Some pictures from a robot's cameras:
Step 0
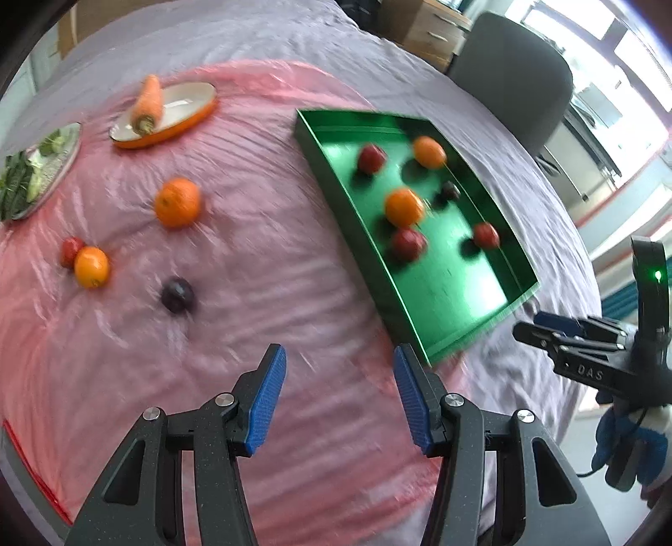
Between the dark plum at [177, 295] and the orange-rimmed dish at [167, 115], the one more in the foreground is the dark plum.
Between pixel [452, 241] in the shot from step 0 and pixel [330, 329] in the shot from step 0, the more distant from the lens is pixel [452, 241] in the shot from step 0.
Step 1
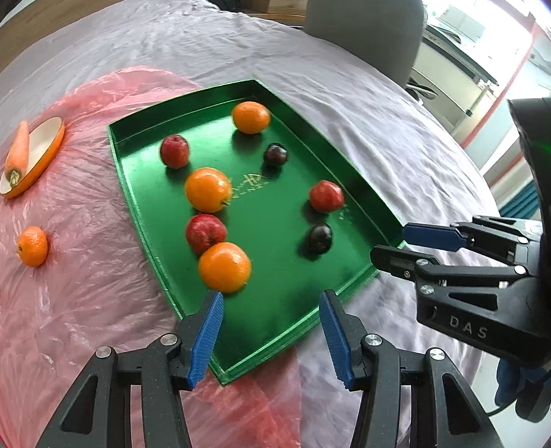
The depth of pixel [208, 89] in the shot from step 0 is 10.6 inches.
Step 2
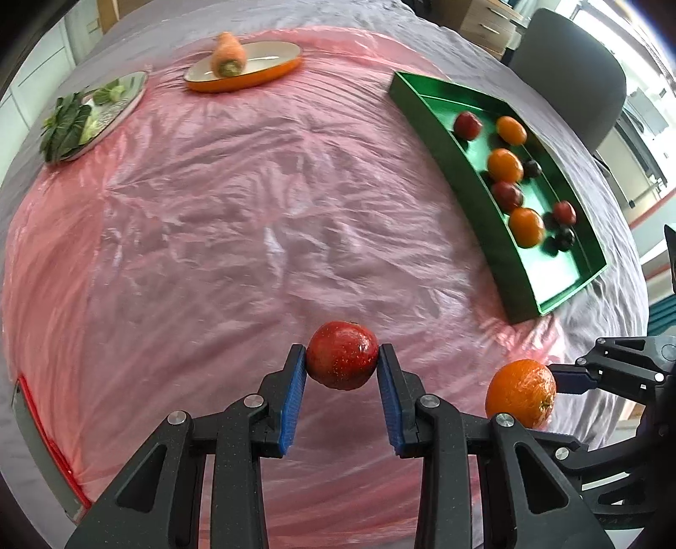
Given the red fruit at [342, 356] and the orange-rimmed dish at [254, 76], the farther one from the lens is the orange-rimmed dish.
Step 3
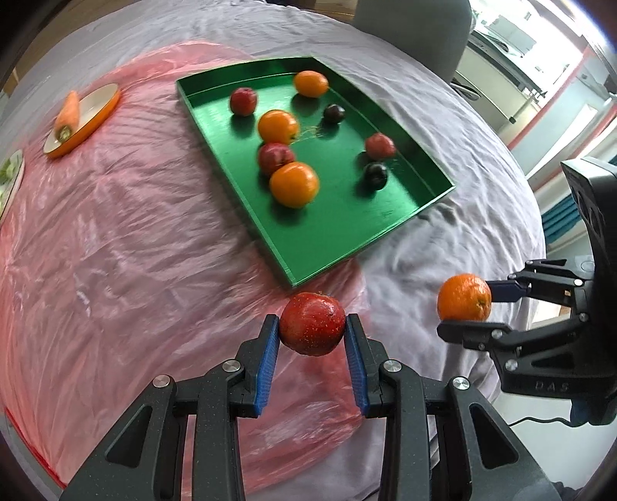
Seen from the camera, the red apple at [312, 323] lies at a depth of 4.1 inches.
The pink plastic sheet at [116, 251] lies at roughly 6.2 inches from the camera.
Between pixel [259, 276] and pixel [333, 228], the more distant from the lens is pixel [333, 228].
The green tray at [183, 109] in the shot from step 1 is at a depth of 10.4 inches.
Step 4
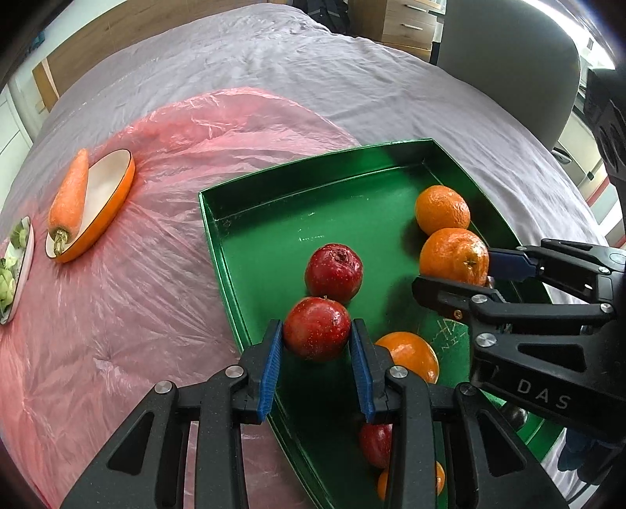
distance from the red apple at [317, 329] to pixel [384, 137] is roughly 8.9 inches
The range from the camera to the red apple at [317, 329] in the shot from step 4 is 4.1 inches.
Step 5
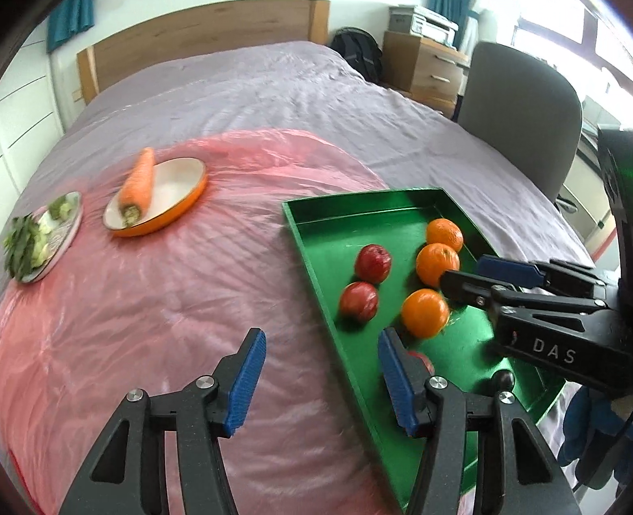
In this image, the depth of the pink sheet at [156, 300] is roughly 7.8 inches.
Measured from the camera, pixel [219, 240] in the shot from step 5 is 9.8 inches away.
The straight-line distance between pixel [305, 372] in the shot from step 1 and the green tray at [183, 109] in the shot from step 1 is 13.1 inches.
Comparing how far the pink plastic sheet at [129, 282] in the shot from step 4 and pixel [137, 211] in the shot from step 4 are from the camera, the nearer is the pink plastic sheet at [129, 282] in the shot from step 4.
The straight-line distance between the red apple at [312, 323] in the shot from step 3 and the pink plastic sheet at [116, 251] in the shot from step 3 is 7.2 inches.
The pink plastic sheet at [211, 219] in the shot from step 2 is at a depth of 6.7 inches.
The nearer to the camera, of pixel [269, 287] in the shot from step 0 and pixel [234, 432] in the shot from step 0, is pixel [234, 432] in the shot from step 0.
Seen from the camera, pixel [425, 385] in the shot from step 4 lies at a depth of 2.7 inches.
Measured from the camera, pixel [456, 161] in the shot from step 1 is 13.0 inches away.
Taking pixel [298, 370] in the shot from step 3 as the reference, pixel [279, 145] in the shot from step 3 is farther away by 1.3 inches.
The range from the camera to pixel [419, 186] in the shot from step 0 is 11.6 inches.
